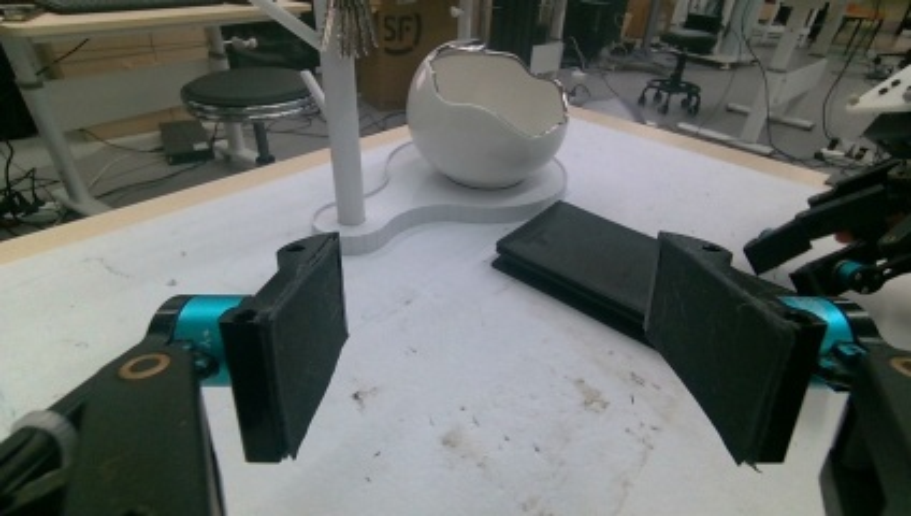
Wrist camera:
Say the depth of the white bowl located at (488, 119).
A) 34cm
B) 18cm
=> A)
Could you tell me the width of the white bowl located at (488, 119)?
A) 12cm
B) 4cm
C) 7cm
D) 2cm
=> A)
